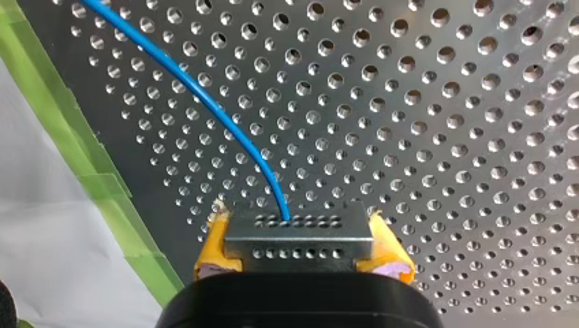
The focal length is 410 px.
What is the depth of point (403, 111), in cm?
24.1
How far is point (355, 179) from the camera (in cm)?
27.8
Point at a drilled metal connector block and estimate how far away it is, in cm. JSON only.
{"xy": [318, 242], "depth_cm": 11.1}
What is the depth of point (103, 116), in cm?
29.5
